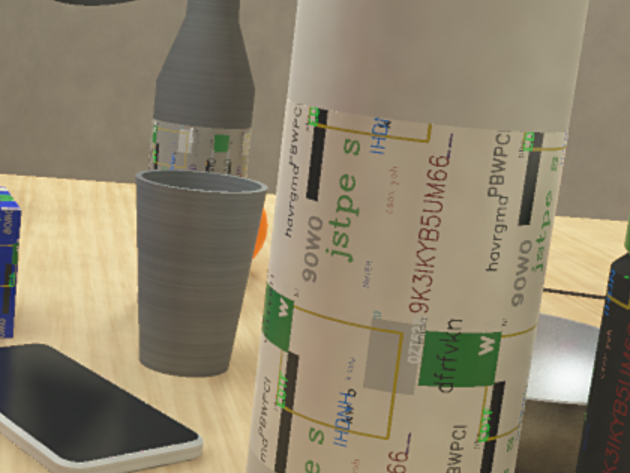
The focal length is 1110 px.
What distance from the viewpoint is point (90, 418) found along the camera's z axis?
0.460 m

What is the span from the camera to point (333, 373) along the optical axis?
0.333 meters

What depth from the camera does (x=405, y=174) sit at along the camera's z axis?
31.7 cm

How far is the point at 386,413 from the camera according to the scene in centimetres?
33.0

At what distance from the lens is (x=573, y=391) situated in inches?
21.66

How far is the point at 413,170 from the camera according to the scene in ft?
1.039

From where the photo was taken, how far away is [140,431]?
453 mm
